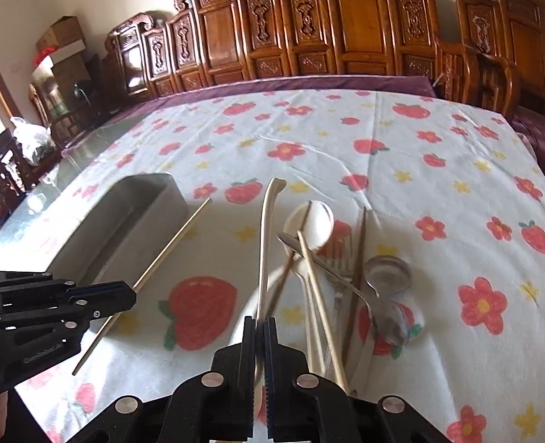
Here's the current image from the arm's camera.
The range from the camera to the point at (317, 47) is 108.1 cm.
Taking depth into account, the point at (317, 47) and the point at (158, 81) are 99.8 cm apart.
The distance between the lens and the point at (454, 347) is 16.5 cm.
